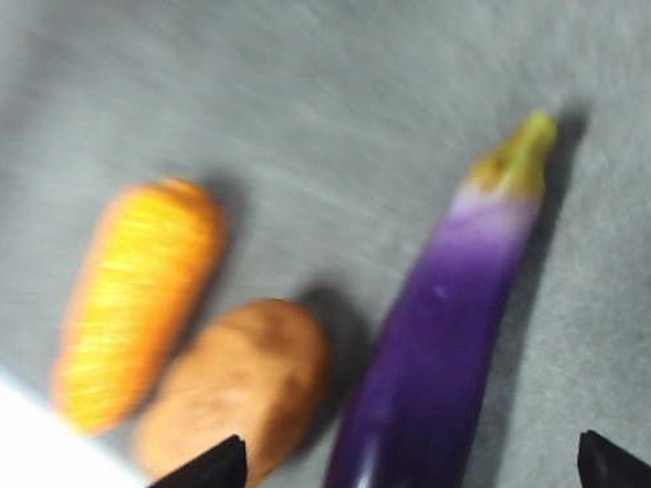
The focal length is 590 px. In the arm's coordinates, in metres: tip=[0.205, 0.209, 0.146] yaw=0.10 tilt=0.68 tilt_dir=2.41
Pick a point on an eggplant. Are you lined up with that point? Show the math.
Eggplant: pixel (397, 463)
Where the gripper would land if lowered straight down: (558, 420)
Offset right in the image ≈ -0.039 m
Offset up in the image ≈ -0.013 m
Image right, in the arm's axes = (cos(yaw), sin(yaw)) = (cos(0.10), sin(0.10)) = (0.995, 0.100)
Image up, in the arm's axes = (-sin(yaw), cos(yaw)) = (-0.100, 0.995)
Move = offset right * image right + offset up * image up = -0.039 * (0.995, 0.100) + (-0.013) * (-0.100, 0.995) = (-0.038, -0.017) m
New position = tip + move = (0.205, 0.209) + (-0.038, -0.017) = (0.167, 0.192) m
Length of the move = sqrt((-0.038)^2 + (-0.017)^2) = 0.042 m
Lined up (within 0.02 m)? 0.042 >= 0.02, so no
